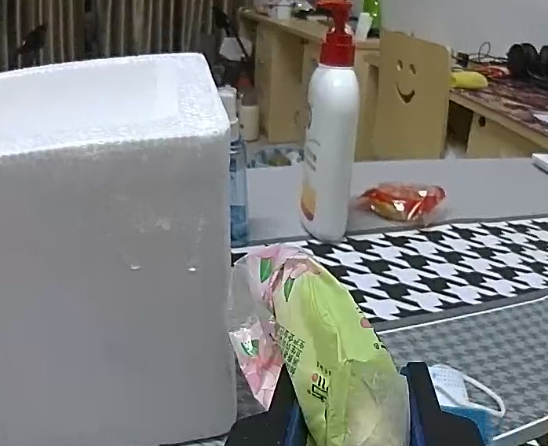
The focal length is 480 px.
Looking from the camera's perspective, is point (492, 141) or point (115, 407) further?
point (492, 141)

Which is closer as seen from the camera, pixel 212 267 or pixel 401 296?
pixel 212 267

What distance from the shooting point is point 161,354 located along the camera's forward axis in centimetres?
19.7

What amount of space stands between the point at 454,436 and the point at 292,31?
2306 mm

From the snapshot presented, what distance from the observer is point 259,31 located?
113.90 inches

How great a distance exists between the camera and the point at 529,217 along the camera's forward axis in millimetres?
472

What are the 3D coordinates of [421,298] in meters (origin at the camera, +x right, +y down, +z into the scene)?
(0.109, 0.056, 0.345)

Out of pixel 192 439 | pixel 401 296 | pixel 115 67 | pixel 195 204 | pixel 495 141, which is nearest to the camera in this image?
pixel 195 204

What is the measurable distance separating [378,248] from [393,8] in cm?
233.2

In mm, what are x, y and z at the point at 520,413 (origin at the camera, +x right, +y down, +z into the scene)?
(142, 112, 242)

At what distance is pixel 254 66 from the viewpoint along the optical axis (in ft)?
9.842

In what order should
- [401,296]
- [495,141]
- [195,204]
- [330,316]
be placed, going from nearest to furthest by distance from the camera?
[330,316] < [195,204] < [401,296] < [495,141]

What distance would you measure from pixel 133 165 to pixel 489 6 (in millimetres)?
1909

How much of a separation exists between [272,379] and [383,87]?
4.422 ft

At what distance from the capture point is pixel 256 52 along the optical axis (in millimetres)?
2971

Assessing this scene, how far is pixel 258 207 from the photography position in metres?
0.467

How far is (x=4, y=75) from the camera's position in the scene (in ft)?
0.893

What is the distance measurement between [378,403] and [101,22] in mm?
3802

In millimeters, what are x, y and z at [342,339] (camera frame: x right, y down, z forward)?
(14, 24, 98)

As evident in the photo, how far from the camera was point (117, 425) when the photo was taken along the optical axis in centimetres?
21.3

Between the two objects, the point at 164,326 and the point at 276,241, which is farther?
the point at 276,241

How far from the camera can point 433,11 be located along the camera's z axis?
2004mm

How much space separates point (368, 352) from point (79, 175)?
0.363ft
